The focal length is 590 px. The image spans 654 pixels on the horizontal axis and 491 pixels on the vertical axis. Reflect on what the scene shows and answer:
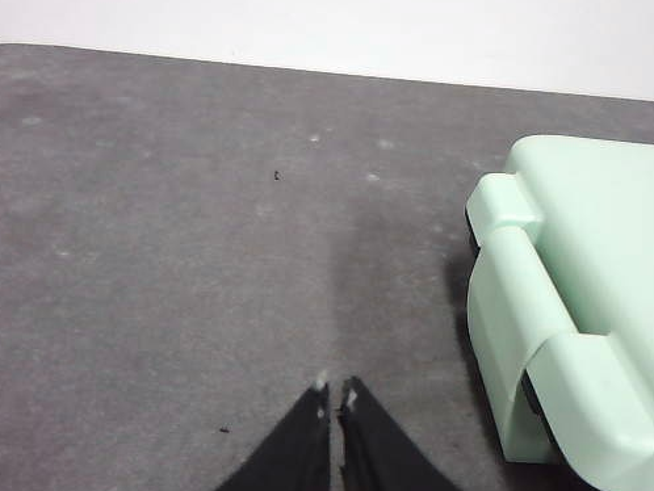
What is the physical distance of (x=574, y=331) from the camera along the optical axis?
8.42 inches

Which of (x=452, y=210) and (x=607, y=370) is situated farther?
(x=452, y=210)

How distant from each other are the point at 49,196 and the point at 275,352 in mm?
209

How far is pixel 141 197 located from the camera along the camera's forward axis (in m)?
0.412

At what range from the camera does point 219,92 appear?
60.6 centimetres

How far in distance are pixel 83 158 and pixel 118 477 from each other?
289 millimetres

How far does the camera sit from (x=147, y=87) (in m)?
0.598

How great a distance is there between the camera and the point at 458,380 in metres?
0.292

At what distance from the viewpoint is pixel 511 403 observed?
0.231 m

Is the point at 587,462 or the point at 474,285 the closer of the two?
the point at 587,462

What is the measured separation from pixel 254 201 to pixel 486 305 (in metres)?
0.209

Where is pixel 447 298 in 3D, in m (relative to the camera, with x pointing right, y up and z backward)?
(0.070, -0.031, -0.347)

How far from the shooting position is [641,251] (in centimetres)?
23.8

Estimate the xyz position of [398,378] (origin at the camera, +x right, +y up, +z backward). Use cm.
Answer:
(3.5, -6.5, -28.9)

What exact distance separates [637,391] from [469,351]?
5.13 inches

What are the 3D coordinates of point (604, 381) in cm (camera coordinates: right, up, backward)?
(8.7, -4.3, -18.6)

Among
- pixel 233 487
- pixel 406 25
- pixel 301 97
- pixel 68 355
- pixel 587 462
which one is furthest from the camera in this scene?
pixel 406 25

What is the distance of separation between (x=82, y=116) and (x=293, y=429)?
1.613 feet

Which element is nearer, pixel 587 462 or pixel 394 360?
pixel 587 462

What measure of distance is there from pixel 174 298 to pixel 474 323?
6.28 inches

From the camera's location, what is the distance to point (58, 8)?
65.3 centimetres

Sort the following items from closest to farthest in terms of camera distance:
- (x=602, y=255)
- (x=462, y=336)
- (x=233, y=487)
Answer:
1. (x=233, y=487)
2. (x=602, y=255)
3. (x=462, y=336)

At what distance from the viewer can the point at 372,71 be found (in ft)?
2.290
